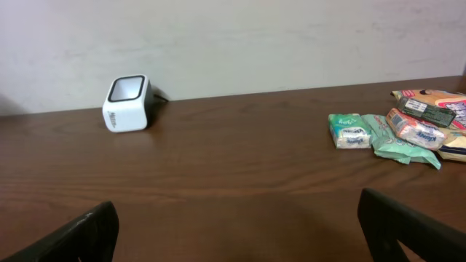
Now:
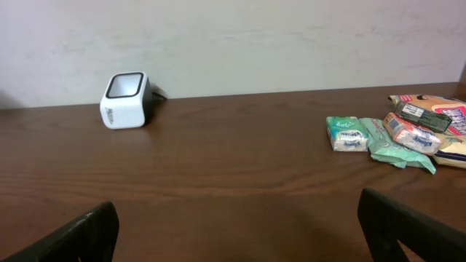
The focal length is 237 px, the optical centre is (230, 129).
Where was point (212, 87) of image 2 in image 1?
[213, 88]
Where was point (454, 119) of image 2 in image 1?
[458, 113]
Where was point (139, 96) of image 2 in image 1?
[141, 99]
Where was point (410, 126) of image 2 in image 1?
[413, 122]
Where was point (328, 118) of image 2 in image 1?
[331, 116]
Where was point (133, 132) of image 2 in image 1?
[136, 134]
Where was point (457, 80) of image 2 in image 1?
[461, 73]
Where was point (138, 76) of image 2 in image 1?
[139, 79]
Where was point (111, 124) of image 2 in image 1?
[113, 127]
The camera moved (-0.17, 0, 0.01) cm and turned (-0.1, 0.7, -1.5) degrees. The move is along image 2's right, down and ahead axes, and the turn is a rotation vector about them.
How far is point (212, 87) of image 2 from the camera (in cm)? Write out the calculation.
Match in image 1: (213, 88)
Lens distortion: small
With the camera's turn undone = (213, 88) rotated by (0.1, -0.7, 1.5) degrees = (211, 87)
Shift in x = 211 - 212 = -1 px, too small to triangulate
Depth by eye ≈ 57.9 cm
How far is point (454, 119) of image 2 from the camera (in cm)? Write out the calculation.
Match in image 1: (458, 113)
Lens distortion: small
With the camera's turn undone = (458, 113) rotated by (0.1, -0.7, 1.5) degrees = (453, 119)
Shift in x = 453 - 454 = -1 px, too small to triangulate
Depth by eye ≈ 38.7 cm
